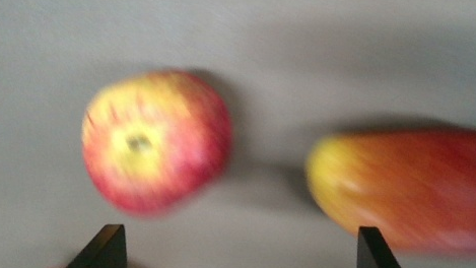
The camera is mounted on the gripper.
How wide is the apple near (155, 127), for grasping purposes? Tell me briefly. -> The span of the apple near (155, 127) from edge to edge is 0.073m.
